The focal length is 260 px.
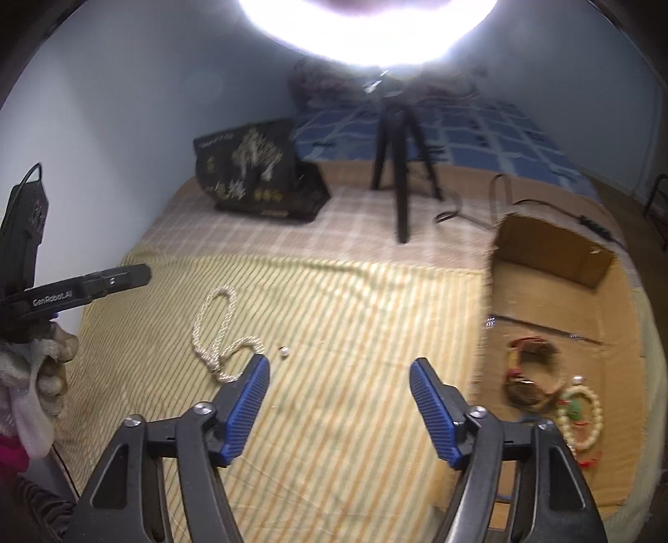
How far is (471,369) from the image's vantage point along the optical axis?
0.188 m

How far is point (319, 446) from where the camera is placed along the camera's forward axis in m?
0.176

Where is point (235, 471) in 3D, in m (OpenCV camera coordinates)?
(-0.087, 0.157, 0.168)

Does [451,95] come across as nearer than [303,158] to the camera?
No

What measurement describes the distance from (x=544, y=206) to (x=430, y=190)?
7.95 inches

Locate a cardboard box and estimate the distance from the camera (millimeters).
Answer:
(555, 255), 201 millimeters

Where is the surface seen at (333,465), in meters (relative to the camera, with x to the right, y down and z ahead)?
(-0.002, 0.135, 0.165)

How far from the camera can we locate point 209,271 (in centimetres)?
32.6

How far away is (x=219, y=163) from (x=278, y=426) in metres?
0.384

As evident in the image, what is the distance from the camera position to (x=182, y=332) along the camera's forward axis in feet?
0.891

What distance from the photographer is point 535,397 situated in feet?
0.461

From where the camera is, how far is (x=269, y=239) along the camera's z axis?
13.49 inches

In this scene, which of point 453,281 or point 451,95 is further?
point 451,95

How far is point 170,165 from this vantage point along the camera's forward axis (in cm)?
48.6

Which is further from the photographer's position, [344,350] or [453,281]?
[453,281]

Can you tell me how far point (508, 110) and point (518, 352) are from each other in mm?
1199

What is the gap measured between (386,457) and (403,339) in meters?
0.104

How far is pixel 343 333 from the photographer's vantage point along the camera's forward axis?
9.31 inches
